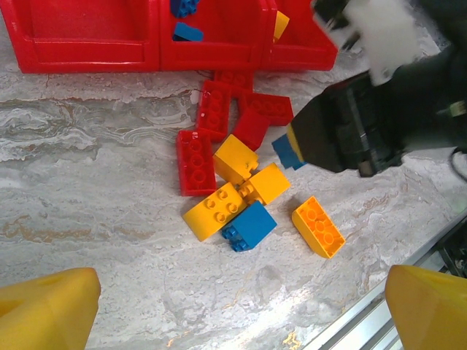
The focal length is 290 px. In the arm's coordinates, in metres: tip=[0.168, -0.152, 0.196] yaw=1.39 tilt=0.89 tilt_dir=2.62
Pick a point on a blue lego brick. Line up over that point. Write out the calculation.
Blue lego brick: pixel (249, 229)
Where the gripper would land: (162, 286)
Error right in the image: about 0.072 m
Error up in the image: about 0.051 m
Image right, in the arm's axes = (cos(yaw), sin(yaw)) = (cos(1.39), sin(1.39)) = (0.180, 0.984)
Image up, in the arm's axes = (-sin(yaw), cos(yaw)) = (-0.984, 0.180)
Move = error right * image right + error up * image up = 0.072 * (0.180, 0.984) + 0.051 * (-0.984, 0.180) = (-0.037, 0.080) m
Target = tip + move = (0.168, -0.152) + (-0.037, 0.080) = (0.131, -0.072) m
Distance to move = sqrt((-0.037)^2 + 0.080^2) = 0.088 m
Lined up already (within 0.02 m)? 0.088 >= 0.02, so no
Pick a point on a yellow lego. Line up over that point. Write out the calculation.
Yellow lego: pixel (314, 224)
Where the gripper would land: (162, 286)
Error right in the image: about 0.158 m
Error up in the image: about 0.064 m
Image right, in the arm's axes = (cos(yaw), sin(yaw)) = (cos(1.39), sin(1.39)) = (0.180, 0.984)
Image up, in the arm's axes = (-sin(yaw), cos(yaw)) = (-0.984, 0.180)
Move = error right * image right + error up * image up = 0.158 * (0.180, 0.984) + 0.064 * (-0.984, 0.180) = (-0.035, 0.167) m
Target = tip + move = (0.168, -0.152) + (-0.035, 0.167) = (0.133, 0.015) m
Distance to move = sqrt((-0.035)^2 + 0.167^2) = 0.171 m
Lined up already (within 0.02 m)? 0.171 >= 0.02, so no
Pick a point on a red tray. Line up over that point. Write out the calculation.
Red tray: pixel (303, 47)
Where the gripper would land: (162, 286)
Error right in the image: about 0.144 m
Error up in the image: about 0.285 m
Image right, in the arm's axes = (cos(yaw), sin(yaw)) = (cos(1.39), sin(1.39)) = (0.180, 0.984)
Image up, in the arm's axes = (-sin(yaw), cos(yaw)) = (-0.984, 0.180)
Move = error right * image right + error up * image up = 0.144 * (0.180, 0.984) + 0.285 * (-0.984, 0.180) = (-0.255, 0.193) m
Target = tip + move = (0.168, -0.152) + (-0.255, 0.193) = (-0.087, 0.041) m
Distance to move = sqrt((-0.255)^2 + 0.193^2) = 0.320 m
Lined up already (within 0.02 m)? 0.320 >= 0.02, so no
